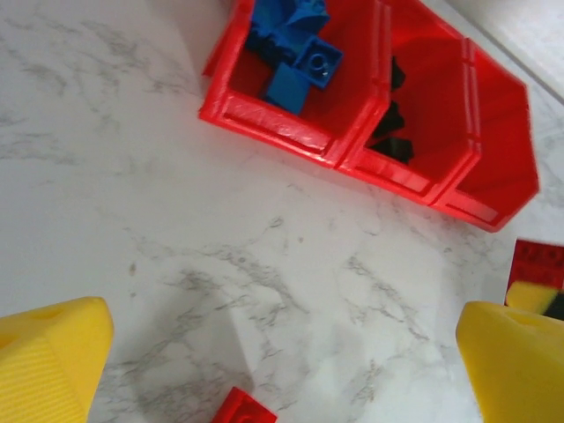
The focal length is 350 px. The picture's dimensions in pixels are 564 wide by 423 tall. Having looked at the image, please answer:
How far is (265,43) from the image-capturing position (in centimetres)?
29.2

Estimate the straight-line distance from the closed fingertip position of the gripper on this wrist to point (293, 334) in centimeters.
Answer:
19.1

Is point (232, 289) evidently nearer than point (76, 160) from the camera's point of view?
No

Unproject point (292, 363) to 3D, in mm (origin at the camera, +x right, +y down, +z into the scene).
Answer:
(9, 120, 268)

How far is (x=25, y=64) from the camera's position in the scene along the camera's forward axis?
21.9 cm

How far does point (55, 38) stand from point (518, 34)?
68.8cm

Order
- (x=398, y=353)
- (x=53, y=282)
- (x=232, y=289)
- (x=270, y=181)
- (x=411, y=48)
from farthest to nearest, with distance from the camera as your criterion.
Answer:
1. (x=411, y=48)
2. (x=398, y=353)
3. (x=270, y=181)
4. (x=232, y=289)
5. (x=53, y=282)

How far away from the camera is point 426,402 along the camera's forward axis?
329 millimetres

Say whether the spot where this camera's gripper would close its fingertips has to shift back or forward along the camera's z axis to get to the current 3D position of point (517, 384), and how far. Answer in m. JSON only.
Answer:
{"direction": "back", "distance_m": 0.023}

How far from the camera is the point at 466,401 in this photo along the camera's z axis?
1.171ft

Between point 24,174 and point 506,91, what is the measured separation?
1.608ft

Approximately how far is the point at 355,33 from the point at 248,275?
226 mm

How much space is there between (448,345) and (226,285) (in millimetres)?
258

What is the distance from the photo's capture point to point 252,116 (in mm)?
253

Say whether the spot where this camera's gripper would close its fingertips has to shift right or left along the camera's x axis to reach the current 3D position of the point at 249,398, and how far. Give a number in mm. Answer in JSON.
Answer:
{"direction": "left", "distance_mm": 21}

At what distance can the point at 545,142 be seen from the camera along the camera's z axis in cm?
60.1

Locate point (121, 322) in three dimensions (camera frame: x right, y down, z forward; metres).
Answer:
(-0.100, 0.070, 0.215)

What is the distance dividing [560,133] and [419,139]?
47.1 cm

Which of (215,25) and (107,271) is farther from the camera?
(215,25)

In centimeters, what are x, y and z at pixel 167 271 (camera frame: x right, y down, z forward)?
(-7.8, 4.2, 23.6)

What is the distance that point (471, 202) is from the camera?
36.4cm

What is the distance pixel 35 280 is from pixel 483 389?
0.223 meters

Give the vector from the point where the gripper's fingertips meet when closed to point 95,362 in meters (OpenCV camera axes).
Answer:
(-0.049, 0.010, -0.007)

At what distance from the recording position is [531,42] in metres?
0.596

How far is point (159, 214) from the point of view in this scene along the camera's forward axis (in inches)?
9.50

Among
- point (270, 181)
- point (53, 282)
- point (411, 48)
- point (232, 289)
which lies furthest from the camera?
point (411, 48)
